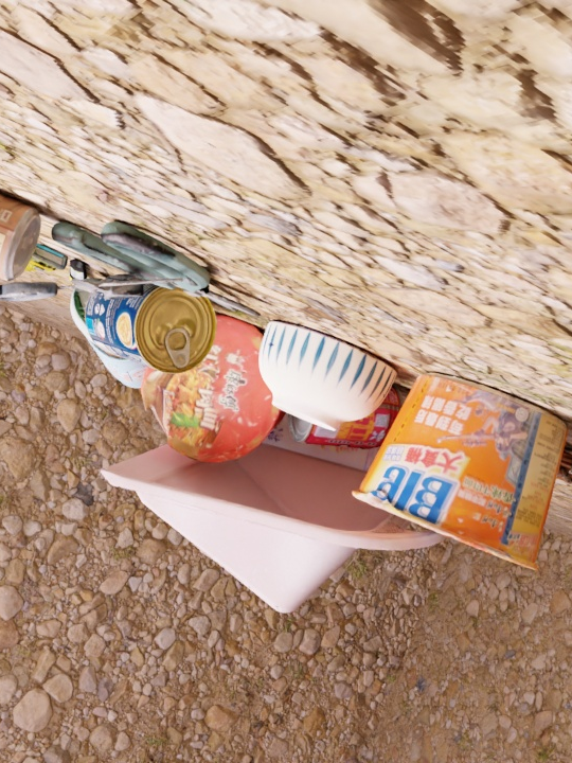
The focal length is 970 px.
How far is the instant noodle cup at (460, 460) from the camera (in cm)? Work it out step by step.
Edge pixels: (385, 436), (551, 502)
True span parallel to the image plane ≈ 13.8 cm
Span in pixels = √((551 − 385)² + (502 − 436)²) = 179 px
Depth = focal length × true span / span in pixels = 970 × 13.8 / 179 = 74.8 cm
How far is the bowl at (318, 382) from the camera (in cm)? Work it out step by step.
Edge pixels: (260, 345), (386, 397)
True span parallel to the image plane ≈ 11.5 cm
Span in pixels = √((386 − 260)² + (397 − 345)²) = 136 px
Depth = focal length × true span / span in pixels = 970 × 11.5 / 136 = 82.0 cm
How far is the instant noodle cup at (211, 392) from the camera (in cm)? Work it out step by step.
Edge pixels: (157, 422), (261, 334)
True span parallel to the image plane ≈ 13.4 cm
Span in pixels = √((261 − 157)² + (422 − 334)²) = 136 px
Depth = focal length × true span / span in pixels = 970 × 13.4 / 136 = 95.6 cm
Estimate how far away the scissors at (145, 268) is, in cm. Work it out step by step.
Edge pixels: (62, 221), (257, 318)
True span parallel to the image plane ≈ 15.6 cm
Span in pixels = √((257 − 62)² + (318 − 221)²) = 218 px
Depth = focal length × true span / span in pixels = 970 × 15.6 / 218 = 69.4 cm
